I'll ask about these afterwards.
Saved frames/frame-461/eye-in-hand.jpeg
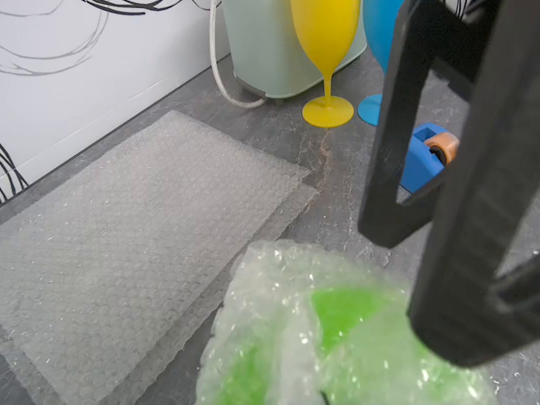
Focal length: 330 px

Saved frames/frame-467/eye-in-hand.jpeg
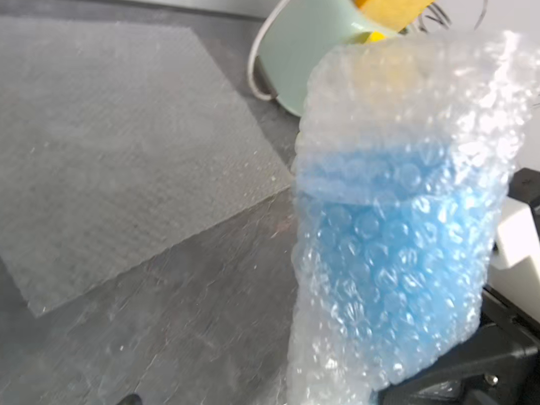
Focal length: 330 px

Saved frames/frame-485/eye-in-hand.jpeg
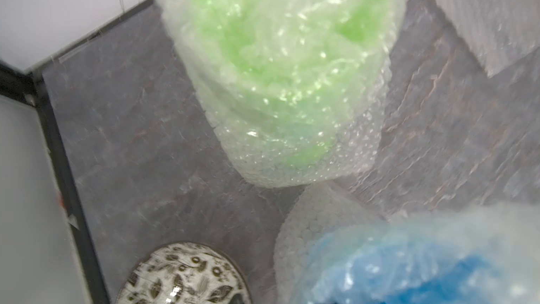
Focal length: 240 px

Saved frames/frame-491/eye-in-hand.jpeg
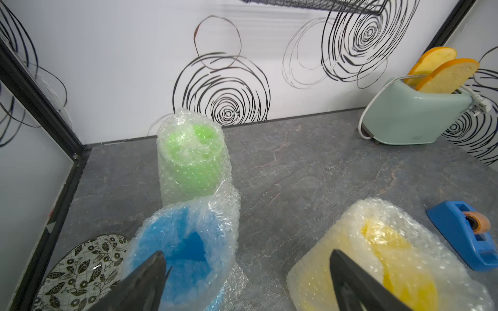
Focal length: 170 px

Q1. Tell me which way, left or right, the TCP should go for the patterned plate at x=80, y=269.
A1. Left

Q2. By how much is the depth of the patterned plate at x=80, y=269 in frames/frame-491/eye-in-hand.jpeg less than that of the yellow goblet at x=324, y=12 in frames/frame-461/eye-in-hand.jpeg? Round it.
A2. 0.12 m

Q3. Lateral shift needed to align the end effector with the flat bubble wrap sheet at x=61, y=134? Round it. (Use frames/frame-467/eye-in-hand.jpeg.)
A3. Left: 0.21 m

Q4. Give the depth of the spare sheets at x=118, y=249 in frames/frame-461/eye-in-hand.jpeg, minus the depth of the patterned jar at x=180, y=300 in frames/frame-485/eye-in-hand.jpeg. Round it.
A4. 0.14 m

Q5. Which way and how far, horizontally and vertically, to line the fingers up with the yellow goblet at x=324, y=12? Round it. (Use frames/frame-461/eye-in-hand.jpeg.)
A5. Right: 0.02 m, then up: 0.11 m

